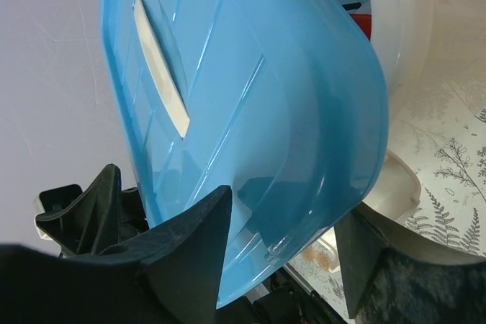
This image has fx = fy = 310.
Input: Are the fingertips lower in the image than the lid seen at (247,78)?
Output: yes
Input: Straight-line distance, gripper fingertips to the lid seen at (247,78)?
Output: around 55 mm
